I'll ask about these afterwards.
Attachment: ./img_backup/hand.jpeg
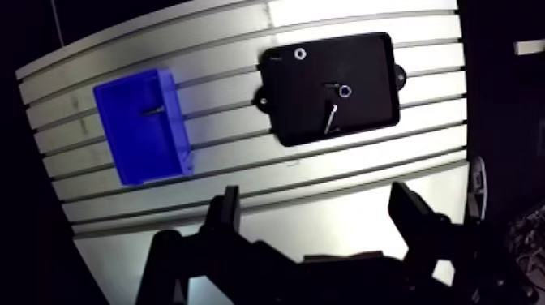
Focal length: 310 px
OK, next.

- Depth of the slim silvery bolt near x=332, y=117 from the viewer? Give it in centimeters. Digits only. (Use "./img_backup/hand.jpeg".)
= 46.2
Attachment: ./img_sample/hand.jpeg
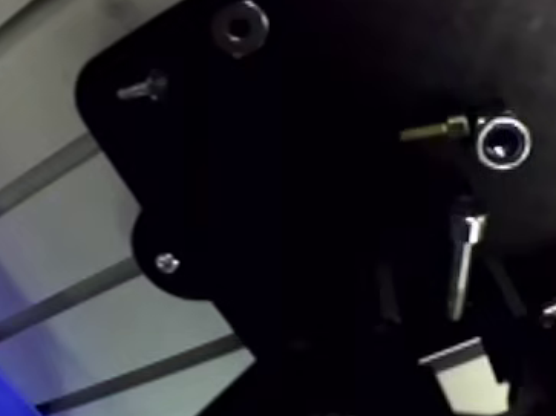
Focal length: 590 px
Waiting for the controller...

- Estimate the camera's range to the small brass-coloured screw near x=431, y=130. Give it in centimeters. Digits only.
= 17.7
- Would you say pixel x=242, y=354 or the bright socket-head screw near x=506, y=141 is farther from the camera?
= pixel x=242, y=354
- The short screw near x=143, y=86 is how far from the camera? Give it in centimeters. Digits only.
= 17.8
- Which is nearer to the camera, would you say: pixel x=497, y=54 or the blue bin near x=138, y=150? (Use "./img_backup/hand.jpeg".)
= blue bin near x=138, y=150
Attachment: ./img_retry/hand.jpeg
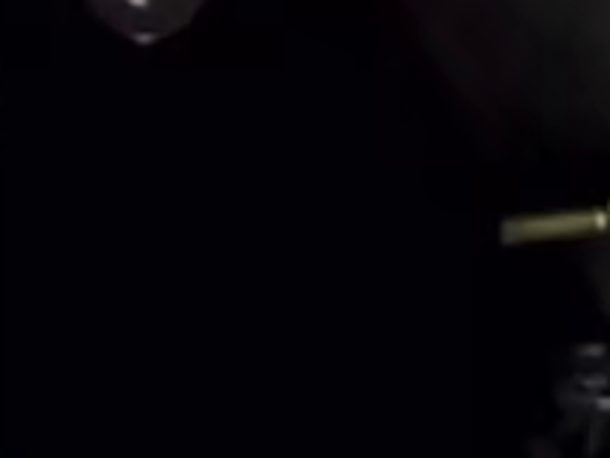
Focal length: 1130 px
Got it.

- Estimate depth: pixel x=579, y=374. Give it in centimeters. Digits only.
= 16.4
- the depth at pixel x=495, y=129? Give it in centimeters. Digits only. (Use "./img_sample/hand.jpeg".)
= 17.1
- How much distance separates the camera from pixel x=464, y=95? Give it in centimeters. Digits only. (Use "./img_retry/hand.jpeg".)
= 15.2
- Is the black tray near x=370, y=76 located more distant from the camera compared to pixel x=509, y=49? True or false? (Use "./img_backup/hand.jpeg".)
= False.
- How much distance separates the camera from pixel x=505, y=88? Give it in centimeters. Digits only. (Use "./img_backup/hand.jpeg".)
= 136.8
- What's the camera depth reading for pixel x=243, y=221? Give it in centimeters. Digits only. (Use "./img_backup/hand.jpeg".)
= 52.5
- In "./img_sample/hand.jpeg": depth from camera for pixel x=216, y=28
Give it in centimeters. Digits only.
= 17.1
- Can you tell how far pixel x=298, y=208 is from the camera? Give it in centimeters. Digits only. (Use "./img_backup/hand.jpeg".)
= 52.0
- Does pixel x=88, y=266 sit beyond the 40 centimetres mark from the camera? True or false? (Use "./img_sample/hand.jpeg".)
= False.
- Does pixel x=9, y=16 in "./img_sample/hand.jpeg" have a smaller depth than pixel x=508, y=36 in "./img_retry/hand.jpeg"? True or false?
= False.
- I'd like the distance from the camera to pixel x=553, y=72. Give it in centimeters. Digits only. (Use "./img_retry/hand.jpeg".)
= 15.0
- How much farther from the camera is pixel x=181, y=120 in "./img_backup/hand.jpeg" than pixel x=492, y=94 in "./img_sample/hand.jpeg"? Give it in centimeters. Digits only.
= 28.8
